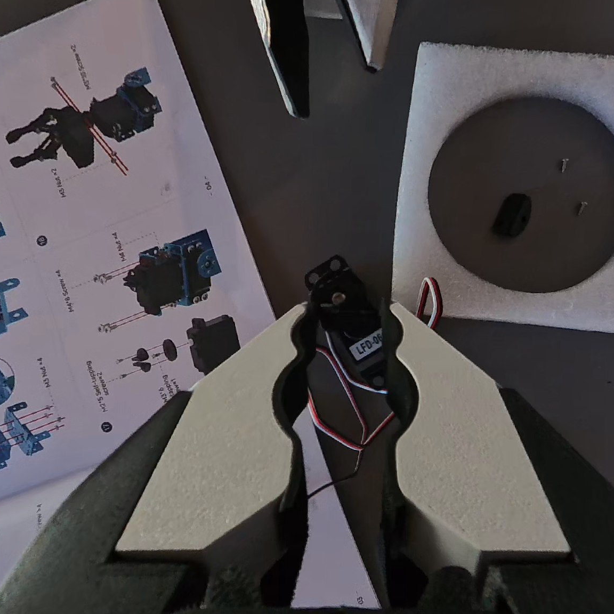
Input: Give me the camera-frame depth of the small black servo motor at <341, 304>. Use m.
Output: 0.159 m.
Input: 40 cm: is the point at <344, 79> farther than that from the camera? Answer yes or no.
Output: No.
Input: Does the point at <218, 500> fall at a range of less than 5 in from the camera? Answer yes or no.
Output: Yes.
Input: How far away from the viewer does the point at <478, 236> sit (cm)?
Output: 19.7 cm.
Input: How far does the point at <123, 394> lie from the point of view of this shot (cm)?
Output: 21.5 cm.
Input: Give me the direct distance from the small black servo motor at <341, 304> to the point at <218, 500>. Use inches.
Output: 3.9 in.
